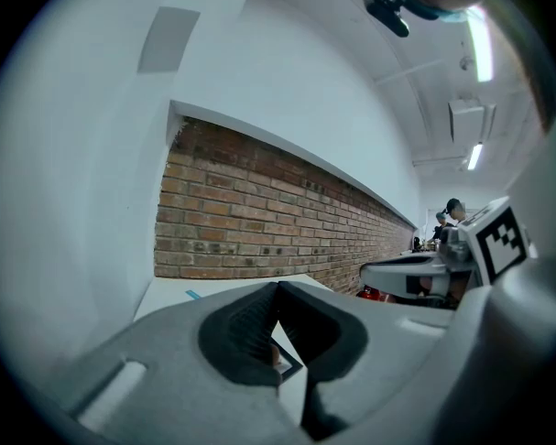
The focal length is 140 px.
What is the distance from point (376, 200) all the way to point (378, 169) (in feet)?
1.148

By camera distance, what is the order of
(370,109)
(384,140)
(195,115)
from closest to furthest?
(195,115) → (370,109) → (384,140)

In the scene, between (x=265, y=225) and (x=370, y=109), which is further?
(x=370, y=109)

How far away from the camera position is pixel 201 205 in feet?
1.726

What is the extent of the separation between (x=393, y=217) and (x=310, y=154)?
80.68 inches

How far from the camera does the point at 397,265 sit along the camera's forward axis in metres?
0.129

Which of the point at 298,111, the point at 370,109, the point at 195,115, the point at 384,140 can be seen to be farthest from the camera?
the point at 384,140

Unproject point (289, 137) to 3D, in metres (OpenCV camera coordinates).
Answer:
(0.052, -0.365, 0.534)

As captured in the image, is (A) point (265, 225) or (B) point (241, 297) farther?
(A) point (265, 225)

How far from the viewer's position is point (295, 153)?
645mm

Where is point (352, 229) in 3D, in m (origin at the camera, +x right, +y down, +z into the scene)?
(0.642, 0.064, 1.119)

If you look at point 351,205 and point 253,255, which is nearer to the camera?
point 253,255

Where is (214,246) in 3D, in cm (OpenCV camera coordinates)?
(-27.4, 10.8, 56.8)

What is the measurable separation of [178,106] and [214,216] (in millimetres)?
453

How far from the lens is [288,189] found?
737 millimetres

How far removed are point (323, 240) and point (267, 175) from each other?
57.9 cm

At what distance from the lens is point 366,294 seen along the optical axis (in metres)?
1.310

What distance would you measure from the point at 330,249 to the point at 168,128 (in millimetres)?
1133

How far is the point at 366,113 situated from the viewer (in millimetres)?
868

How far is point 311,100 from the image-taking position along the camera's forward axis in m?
0.563

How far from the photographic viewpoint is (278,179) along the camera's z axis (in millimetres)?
697

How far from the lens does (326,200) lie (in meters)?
0.905

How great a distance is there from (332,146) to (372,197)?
2.715ft
